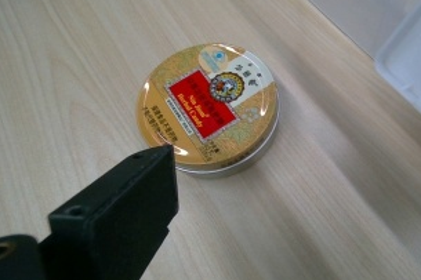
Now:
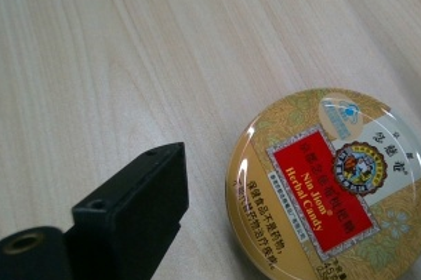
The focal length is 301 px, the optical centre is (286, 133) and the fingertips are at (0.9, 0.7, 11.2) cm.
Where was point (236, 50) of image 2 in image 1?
[150, 40]
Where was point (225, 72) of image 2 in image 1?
[142, 55]
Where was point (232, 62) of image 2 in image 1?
[147, 48]
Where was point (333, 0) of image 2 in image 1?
[219, 0]
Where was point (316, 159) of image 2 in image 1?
[197, 86]
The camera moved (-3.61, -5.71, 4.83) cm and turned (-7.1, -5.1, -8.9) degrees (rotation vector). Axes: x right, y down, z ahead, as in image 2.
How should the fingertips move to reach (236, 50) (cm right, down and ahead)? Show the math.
Same point in image 1: (150, 40)
Lens distortion: small
Corrected for the turn = (150, 40) rotated by (7.1, 5.1, 8.9) degrees = (194, -17)
Shift in y = -17 - 50 = -67 px
Pixels from centre = -17 - 133 = -150 px
Depth = (focal length * move down - pixels from centre * move ahead) / shift = (301 * (-5.71) - (-150) * 4.83) / (-67) = (-1718.71 - (-724.5)) / (-67) = -994.21 / (-67) = 14.8 cm
Right of the camera = (x - centre x) * depth / focal length = (236 - 286) * 14.8 / 301 = -2.5 cm
Down from the camera = (y - centre y) * depth / focal length = (50 - 133) * 14.8 / 301 = -4.1 cm
From the fingertips = (right, down, depth) - fingertips = (-2.5, -4.1, 14.8) - (0.9, 0.7, 11.2) = (-3.4, -4.8, 3.6) cm
Would the fingertips close on that exact spot? no
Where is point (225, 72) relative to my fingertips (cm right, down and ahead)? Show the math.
Same point in image 1: (142, 55)
Lens distortion: small
Corrected for the turn = (142, 55) rotated by (7.1, 5.1, 8.9) degrees = (185, -2)
Shift in y = -2 - 72 = -74 px
Pixels from centre = -2 - 133 = -135 px
Depth = (focal length * move down - pixels from centre * move ahead) / shift = (301 * (-5.71) - (-135) * 4.83) / (-74) = (-1718.71 - (-652.05)) / (-74) = -1066.66 / (-74) = 14.4 cm
Right of the camera = (x - centre x) * depth / focal length = (225 - 286) * 14.4 / 301 = -2.9 cm
Down from the camera = (y - centre y) * depth / focal length = (72 - 133) * 14.4 / 301 = -2.9 cm
From the fingertips = (right, down, depth) - fingertips = (-2.9, -2.9, 14.4) - (0.9, 0.7, 11.2) = (-3.8, -3.6, 3.2) cm
Would the fingertips close on that exact spot? no
